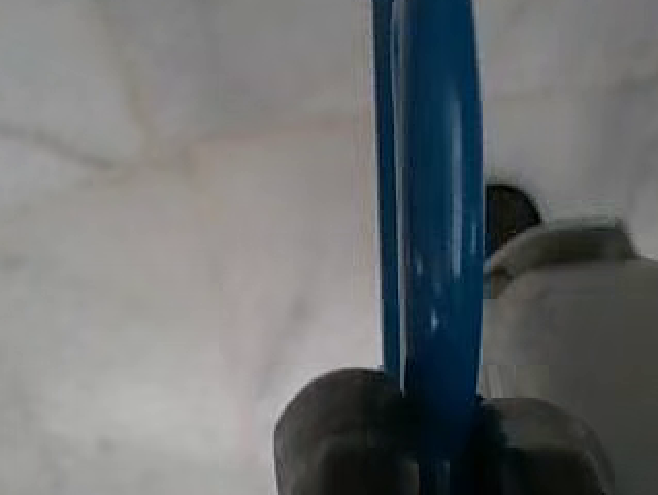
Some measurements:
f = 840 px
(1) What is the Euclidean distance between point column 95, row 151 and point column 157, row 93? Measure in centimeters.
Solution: About 6.5 centimeters, straight-line.
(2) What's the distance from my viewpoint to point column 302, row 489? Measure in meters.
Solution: Looks like 0.071 meters.
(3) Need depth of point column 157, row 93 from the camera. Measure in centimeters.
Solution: Roughly 62.2 centimeters from the viewpoint.
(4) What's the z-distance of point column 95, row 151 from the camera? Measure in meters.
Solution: 0.635 meters from the camera.
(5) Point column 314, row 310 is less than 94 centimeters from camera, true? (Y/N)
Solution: Y
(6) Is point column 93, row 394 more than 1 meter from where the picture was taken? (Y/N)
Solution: N
